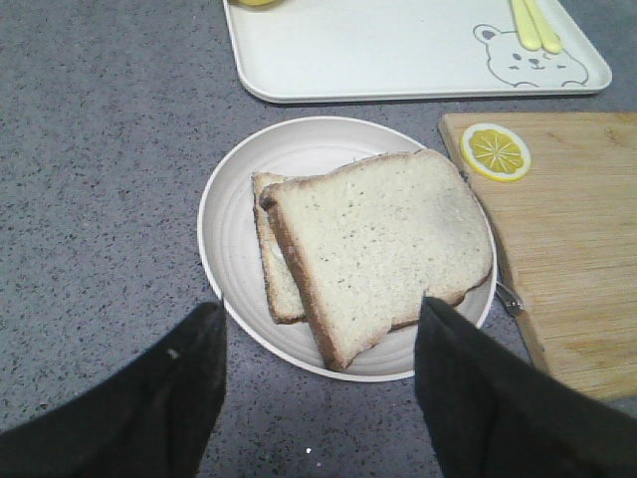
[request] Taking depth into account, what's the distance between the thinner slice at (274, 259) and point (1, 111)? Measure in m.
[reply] 0.229 m.
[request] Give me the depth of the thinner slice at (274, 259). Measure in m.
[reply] 0.308 m.
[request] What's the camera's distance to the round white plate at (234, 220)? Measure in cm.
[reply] 33.3 cm.
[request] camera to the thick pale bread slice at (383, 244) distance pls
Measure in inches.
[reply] 11.9 in.
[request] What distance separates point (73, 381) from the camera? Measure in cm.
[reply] 26.5 cm.
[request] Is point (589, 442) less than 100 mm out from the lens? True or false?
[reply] True.
